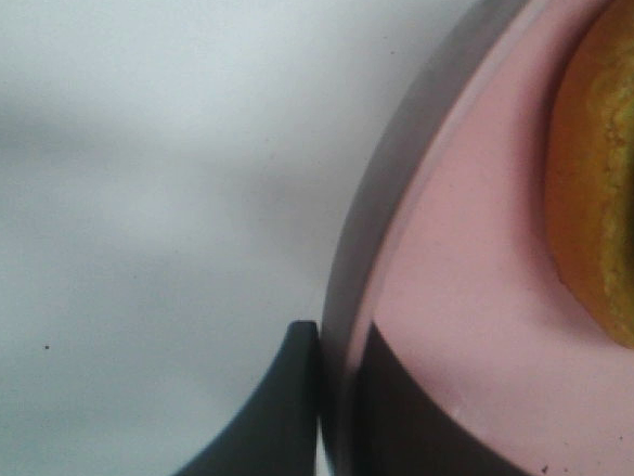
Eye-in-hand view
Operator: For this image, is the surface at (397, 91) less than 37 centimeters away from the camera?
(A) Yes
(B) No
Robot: A
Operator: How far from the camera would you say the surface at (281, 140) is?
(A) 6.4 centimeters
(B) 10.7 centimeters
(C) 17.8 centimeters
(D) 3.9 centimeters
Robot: C
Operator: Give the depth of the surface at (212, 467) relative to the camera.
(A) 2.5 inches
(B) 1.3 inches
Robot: A
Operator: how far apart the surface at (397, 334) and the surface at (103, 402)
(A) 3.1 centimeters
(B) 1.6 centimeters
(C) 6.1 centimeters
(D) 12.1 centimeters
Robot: D
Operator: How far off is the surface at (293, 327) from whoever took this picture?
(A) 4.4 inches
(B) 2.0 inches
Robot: A
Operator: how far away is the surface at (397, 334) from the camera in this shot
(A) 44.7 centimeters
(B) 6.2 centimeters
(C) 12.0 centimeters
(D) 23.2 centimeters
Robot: C
